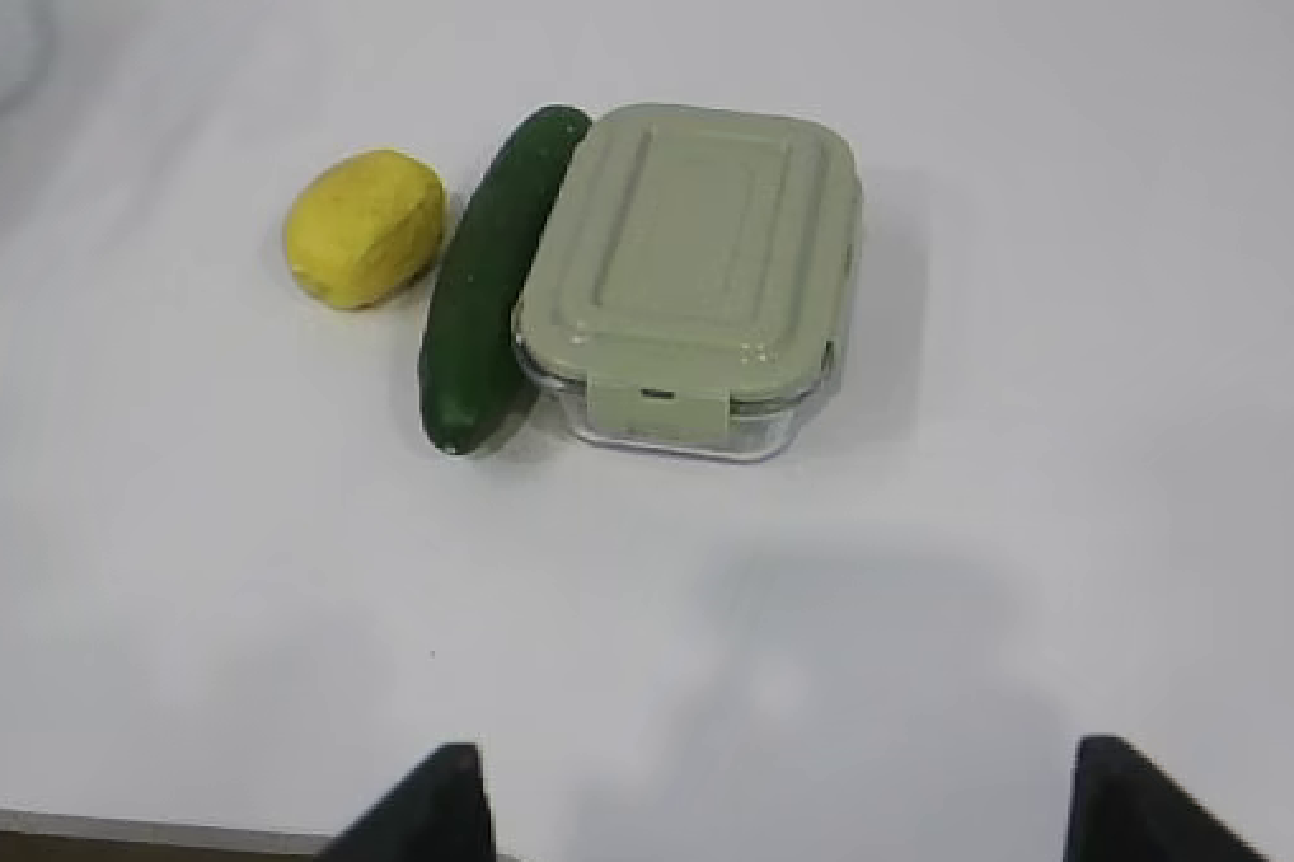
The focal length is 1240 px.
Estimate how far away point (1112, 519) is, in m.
0.431
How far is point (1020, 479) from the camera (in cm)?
44.0
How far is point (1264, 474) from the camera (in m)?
0.444
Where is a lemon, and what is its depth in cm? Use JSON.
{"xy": [364, 227], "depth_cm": 45.3}
